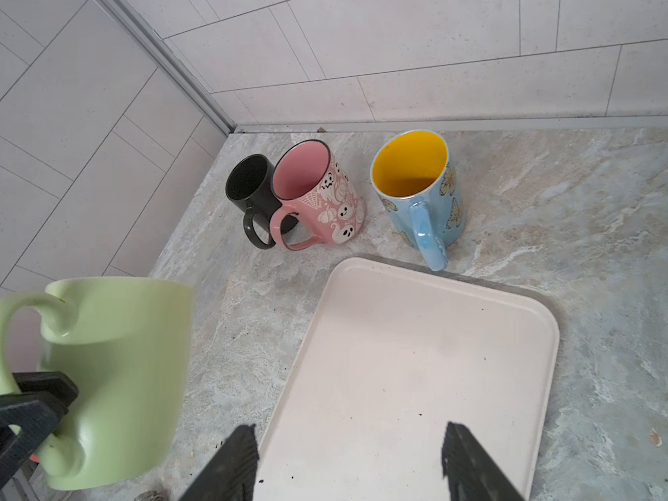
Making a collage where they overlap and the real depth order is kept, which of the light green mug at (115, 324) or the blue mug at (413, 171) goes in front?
The light green mug
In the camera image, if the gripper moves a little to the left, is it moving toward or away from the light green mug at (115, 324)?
Toward
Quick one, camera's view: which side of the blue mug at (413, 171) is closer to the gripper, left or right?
Left
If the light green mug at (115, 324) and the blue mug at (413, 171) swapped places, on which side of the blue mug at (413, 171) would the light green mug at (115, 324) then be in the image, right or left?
Right
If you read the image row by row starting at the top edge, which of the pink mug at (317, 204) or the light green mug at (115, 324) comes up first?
The pink mug
